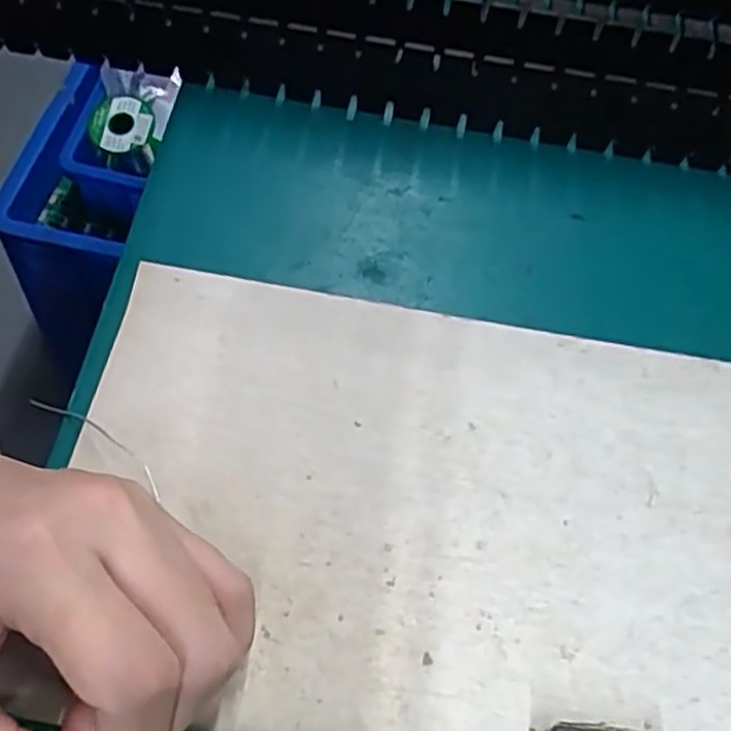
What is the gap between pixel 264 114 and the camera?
334 millimetres

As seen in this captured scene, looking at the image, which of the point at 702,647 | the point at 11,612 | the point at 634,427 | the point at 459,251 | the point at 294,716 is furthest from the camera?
the point at 459,251

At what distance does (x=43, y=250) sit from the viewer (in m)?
0.752

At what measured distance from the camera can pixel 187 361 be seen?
0.265 m

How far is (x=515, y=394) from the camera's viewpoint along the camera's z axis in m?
0.271

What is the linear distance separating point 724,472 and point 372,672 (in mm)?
133

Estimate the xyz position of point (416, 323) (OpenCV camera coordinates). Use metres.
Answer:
(0.017, -0.014, 0.278)

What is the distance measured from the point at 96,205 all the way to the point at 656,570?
2.244ft

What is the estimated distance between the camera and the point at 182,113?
32.3cm

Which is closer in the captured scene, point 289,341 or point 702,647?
point 702,647

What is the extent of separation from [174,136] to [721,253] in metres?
0.221

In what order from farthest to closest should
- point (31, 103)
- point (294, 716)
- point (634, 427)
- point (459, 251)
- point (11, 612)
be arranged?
point (31, 103) → point (459, 251) → point (634, 427) → point (294, 716) → point (11, 612)

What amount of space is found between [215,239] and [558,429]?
140mm

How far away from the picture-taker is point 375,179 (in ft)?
1.044

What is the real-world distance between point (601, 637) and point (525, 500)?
4.6 cm

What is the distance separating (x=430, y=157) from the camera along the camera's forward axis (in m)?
0.328

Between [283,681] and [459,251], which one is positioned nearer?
[283,681]

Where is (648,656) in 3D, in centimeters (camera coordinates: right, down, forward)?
(8.1, 8.4, 22.7)

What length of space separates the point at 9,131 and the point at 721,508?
156.3 cm

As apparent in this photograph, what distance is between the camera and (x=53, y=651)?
0.500ft

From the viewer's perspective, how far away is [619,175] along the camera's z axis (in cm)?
33.5

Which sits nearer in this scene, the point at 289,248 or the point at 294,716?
the point at 294,716

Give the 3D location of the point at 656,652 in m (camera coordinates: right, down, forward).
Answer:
(0.084, 0.083, 0.228)
